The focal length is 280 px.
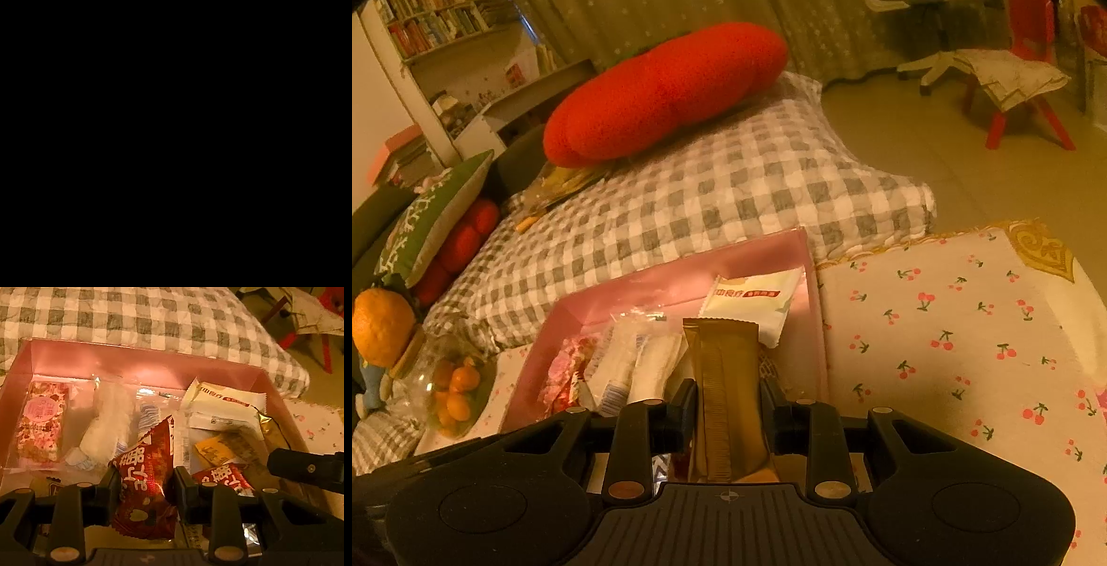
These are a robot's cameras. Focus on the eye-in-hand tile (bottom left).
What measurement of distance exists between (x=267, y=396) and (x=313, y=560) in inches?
9.79

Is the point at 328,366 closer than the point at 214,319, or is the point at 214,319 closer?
the point at 214,319

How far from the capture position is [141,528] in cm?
14.0

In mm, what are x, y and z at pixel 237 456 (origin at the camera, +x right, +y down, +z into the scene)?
(58, 27, 241)

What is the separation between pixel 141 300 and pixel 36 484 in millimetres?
222

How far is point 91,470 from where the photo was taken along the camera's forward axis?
0.613ft

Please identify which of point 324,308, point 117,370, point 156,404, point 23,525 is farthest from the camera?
point 324,308

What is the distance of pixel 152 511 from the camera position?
0.449ft

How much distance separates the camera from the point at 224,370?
0.292 meters

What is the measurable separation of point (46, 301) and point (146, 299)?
0.363 ft

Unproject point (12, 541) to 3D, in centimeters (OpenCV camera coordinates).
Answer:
(-4.0, 3.1, 5.9)

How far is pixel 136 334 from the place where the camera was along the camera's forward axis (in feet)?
0.901

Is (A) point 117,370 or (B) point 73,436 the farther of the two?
(A) point 117,370

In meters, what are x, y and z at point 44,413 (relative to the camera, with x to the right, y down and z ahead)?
(-0.097, -0.009, 0.198)

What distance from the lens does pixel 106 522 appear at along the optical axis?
10.1 centimetres

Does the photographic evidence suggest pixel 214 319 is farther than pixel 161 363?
Yes

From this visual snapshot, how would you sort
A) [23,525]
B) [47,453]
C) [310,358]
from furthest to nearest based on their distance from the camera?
1. [310,358]
2. [47,453]
3. [23,525]

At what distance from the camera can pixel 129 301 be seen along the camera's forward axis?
27.8 cm

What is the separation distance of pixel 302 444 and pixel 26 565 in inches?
9.23

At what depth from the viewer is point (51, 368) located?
25.3cm

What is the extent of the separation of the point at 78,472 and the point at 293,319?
1149 mm

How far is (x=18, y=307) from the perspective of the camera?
0.236 meters

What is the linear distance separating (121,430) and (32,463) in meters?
0.075
